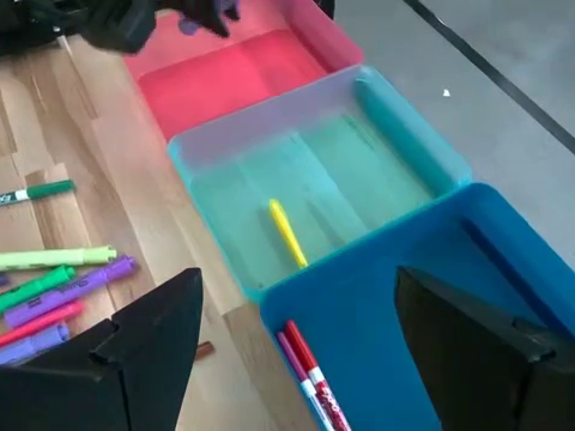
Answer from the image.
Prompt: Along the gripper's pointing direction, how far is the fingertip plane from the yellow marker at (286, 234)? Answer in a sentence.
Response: Counting only the direction the gripper points, the yellow marker at (286, 234) is ahead of the jaw tips by 10.7 inches.

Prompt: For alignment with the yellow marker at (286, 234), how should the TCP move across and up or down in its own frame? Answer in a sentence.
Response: The alignment correction needed for the yellow marker at (286, 234) in gripper coordinates is 0.3 inches to the right and 4.1 inches down.

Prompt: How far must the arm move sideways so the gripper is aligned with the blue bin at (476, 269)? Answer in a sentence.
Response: The sideways correction needed to align the end effector with the blue bin at (476, 269) is 7.9 inches to the right.

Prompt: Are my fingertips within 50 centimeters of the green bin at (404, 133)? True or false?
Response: true

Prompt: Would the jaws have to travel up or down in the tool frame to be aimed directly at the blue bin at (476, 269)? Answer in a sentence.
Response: In the gripper's frame, the vertical direction toward the blue bin at (476, 269) is down.

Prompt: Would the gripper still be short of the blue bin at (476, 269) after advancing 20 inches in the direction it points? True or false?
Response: false

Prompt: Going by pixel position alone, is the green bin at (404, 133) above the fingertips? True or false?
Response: True.

